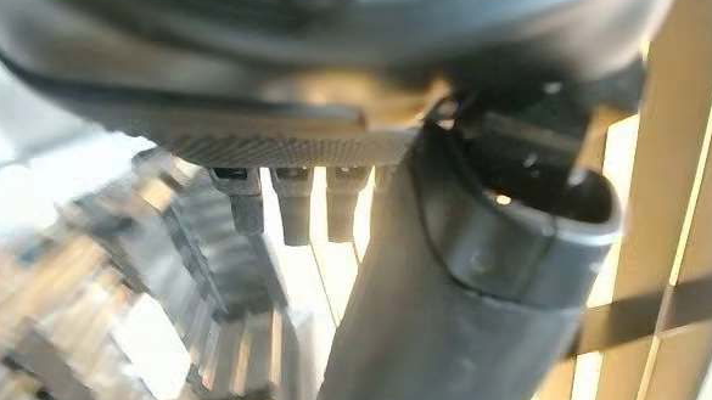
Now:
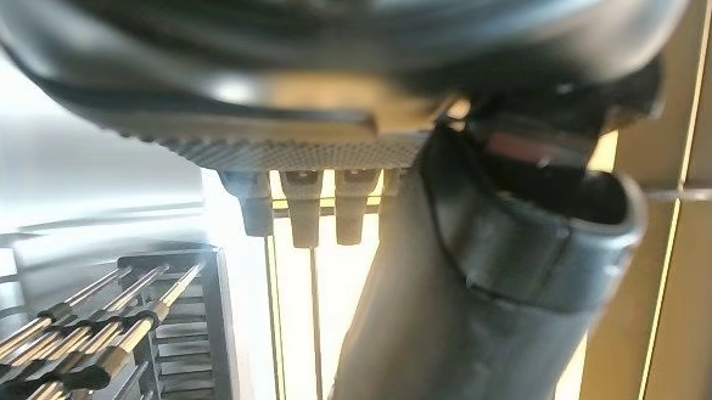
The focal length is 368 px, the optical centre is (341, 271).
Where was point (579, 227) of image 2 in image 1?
on the gripper
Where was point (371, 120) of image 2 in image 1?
on the gripper
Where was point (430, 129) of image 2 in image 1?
on the gripper
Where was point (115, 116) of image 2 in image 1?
on the gripper
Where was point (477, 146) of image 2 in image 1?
on the gripper
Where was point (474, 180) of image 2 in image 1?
on the gripper
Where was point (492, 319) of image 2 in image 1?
on the gripper
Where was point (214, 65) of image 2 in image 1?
on the gripper
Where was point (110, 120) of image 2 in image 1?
on the gripper
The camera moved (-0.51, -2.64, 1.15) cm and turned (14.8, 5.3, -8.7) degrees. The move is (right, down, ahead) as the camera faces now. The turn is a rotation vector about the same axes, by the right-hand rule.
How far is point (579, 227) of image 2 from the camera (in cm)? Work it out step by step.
Same point in image 1: it moves with the camera, so can't triangulate
Depth by eye ≈ 4.7 cm
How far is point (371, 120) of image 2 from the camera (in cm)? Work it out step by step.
Same point in image 1: it moves with the camera, so can't triangulate
Depth by eye ≈ 5.6 cm
